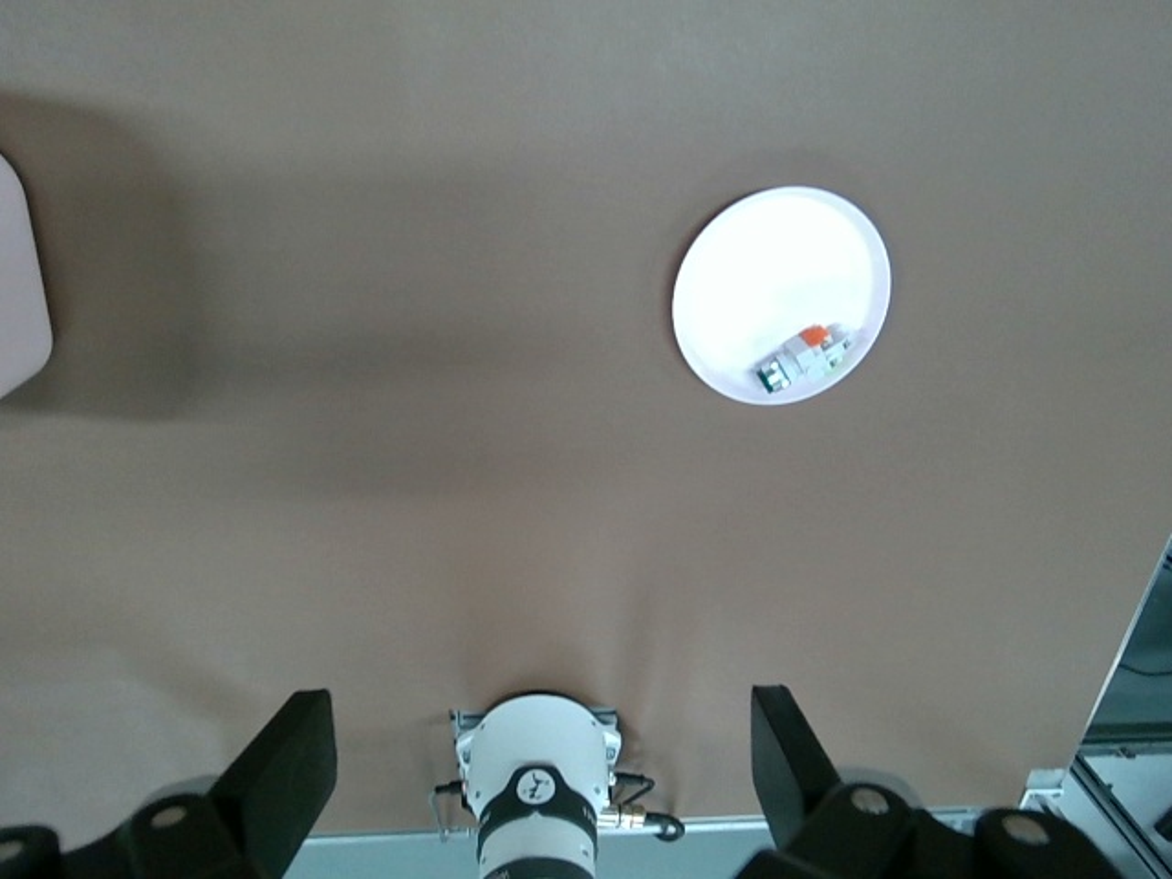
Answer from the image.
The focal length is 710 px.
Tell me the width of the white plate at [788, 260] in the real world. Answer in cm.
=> 18.4 centimetres
